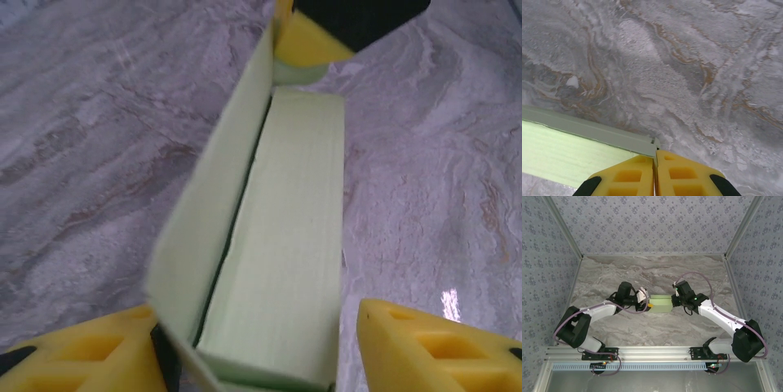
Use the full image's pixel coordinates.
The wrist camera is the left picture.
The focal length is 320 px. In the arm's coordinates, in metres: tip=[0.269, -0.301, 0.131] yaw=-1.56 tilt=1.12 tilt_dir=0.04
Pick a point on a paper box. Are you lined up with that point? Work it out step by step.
Paper box: at (286, 229)
Where the gripper would land if it went straight down: (269, 317)
Gap right in the picture ~ 0.006 m
Gap up in the picture ~ 0.027 m
Picture right, in the arm's axes = (cos(yaw), sin(yaw)) = (cos(-1.56), sin(-1.56)) = (0.011, -1.000)
Picture up, in the arm's axes = (-sin(yaw), cos(yaw)) = (1.000, 0.011)
Move = gap right * picture right + gap up * picture up = 0.006 * (0.011, -1.000) + 0.027 * (1.000, 0.011) = (0.027, -0.006) m
Target = tip + move = (0.269, -0.301) + (0.027, -0.006) = (0.296, -0.307) m
Distance to move = sqrt(0.027**2 + (-0.006)**2) = 0.028 m
Lined up (within 0.02 m)? 0.028 >= 0.02, so no
